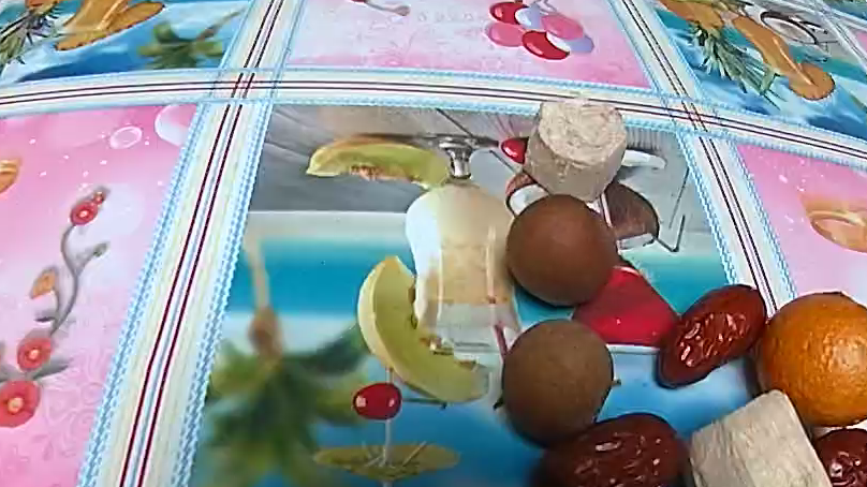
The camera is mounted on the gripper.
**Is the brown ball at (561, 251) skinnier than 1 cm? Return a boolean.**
false

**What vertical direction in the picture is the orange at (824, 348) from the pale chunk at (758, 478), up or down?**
up

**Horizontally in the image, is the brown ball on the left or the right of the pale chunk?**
left

